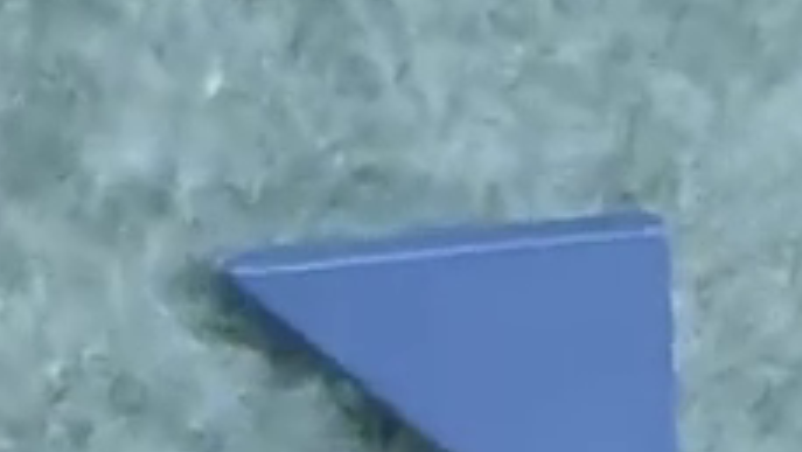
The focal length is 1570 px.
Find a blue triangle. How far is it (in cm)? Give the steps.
Position in the image: (513, 341)
Endpoints: (445, 451), (637, 210)
Span in the image = sqrt((637 - 445)^2 + (451 - 210)^2) = 308 px
Real span: about 3.3 cm
Depth = focal length * real span / span in the image = 1570 * 3.3 / 308 = 16.8 cm
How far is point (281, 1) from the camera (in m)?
0.17
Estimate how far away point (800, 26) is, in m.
0.17
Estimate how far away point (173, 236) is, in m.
0.17
